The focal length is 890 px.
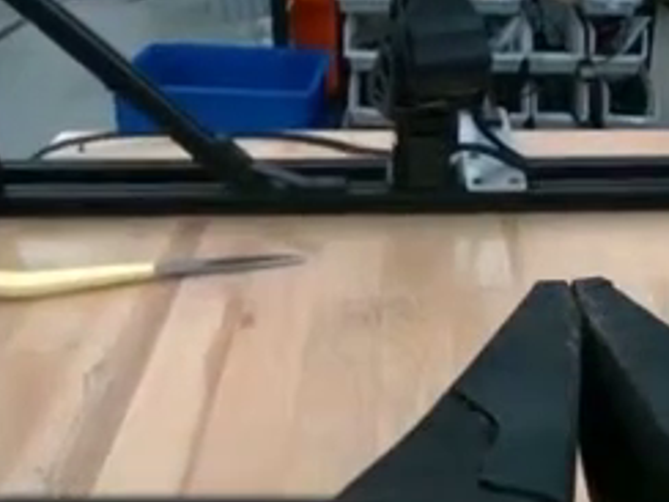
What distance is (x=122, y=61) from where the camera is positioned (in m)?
0.687

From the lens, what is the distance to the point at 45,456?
19.63 inches

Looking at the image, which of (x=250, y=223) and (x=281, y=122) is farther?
(x=281, y=122)

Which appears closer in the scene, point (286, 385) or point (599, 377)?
point (599, 377)

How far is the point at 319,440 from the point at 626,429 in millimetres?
428

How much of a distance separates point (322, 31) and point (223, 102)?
1.787 ft

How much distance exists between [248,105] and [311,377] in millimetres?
1804

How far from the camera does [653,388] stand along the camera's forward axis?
0.073 m

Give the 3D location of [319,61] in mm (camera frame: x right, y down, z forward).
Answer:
(-37, -538, 2515)

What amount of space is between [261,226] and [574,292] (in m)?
0.618

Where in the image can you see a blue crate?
(217, 91)

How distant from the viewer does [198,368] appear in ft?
1.832

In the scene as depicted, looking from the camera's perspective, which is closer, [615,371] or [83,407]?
[615,371]

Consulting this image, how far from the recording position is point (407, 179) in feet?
2.358

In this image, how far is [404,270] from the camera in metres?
0.643

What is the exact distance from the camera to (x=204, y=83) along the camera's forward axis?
259.6 cm

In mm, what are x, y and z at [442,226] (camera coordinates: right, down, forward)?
(87, -20, 699)

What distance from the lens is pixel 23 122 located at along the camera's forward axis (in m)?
3.054
